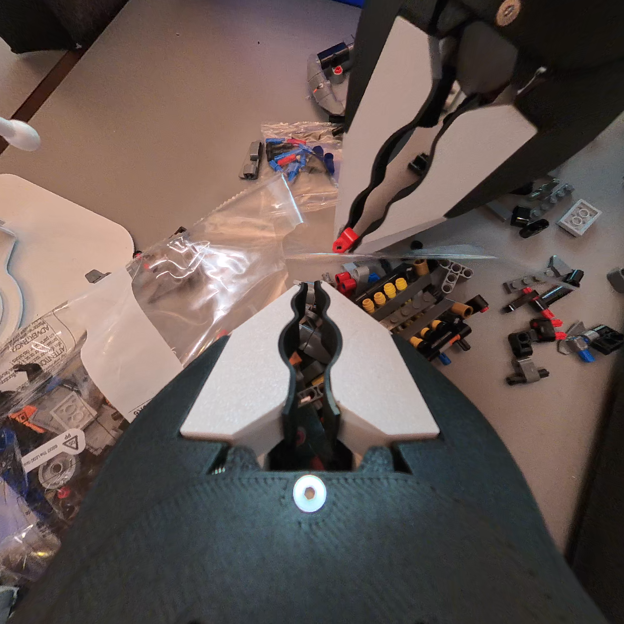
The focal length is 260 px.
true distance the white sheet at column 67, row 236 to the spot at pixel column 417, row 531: 284mm.
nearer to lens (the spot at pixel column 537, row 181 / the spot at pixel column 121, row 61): The spot at pixel column 537, row 181.
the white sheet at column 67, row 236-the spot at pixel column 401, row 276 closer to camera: The spot at pixel column 401, row 276.
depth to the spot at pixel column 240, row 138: 223mm.
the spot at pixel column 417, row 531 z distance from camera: 44mm.
